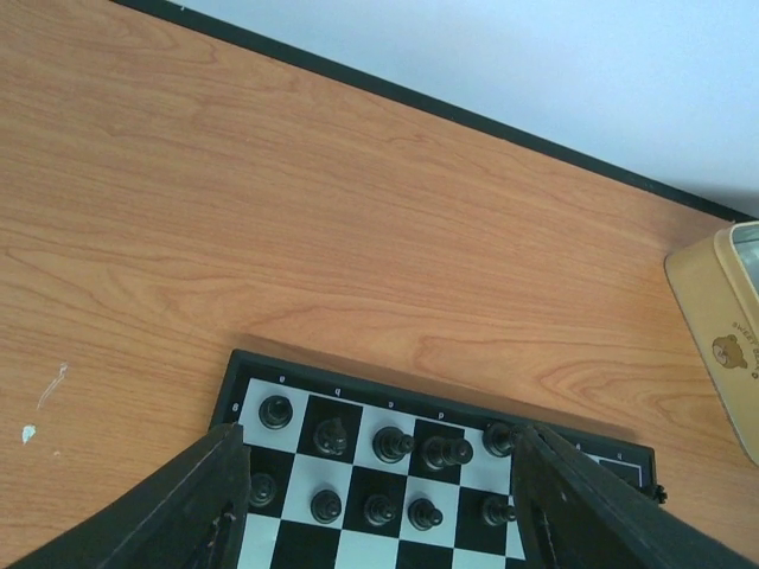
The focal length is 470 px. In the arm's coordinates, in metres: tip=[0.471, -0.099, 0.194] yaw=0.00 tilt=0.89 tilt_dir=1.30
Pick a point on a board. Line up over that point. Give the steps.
Board: pixel (282, 532)
Spot straight below the gripper: (283, 474)
Error right in the image ≈ 0.002 m
Error up in the image ≈ -0.028 m
Image right, in the arm's axes = (cos(yaw), sin(yaw)) = (cos(0.00), sin(0.00)) = (1.000, 0.000)
Image up, in the arm's axes = (-sin(yaw), cos(yaw)) = (0.000, 1.000)
Move = error right × image right + error up × image up = 0.002 × (1.000, 0.000) + (-0.028) × (0.000, 1.000) = (0.002, -0.028) m
New position = tip + move = (0.471, -0.099) + (0.002, -0.028) = (0.473, -0.127) m
Length of the move = √(0.002² + (-0.028)²) = 0.028 m
Already lined up (within 0.02 m)? 0.028 ≥ 0.02, so no
